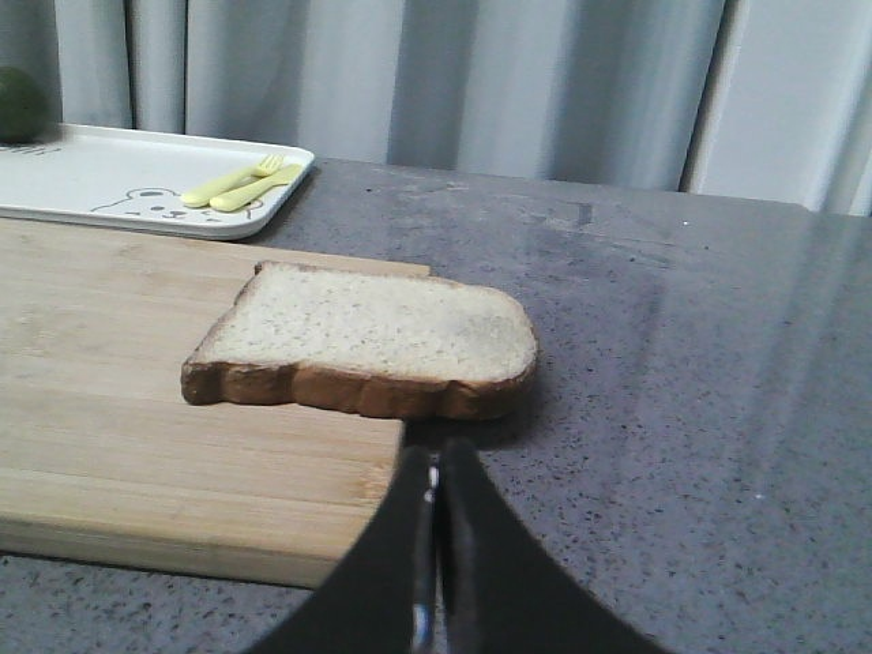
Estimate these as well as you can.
Q1. In the direction the fingers point, how far is the bread ahead of the jaws?
[a] 26.0 cm
[b] 16.2 cm
[c] 10.1 cm
A1. b

Q2. Left or right: which way must the jaws travel to line up with the bread?
[a] left
[b] right
A2. a

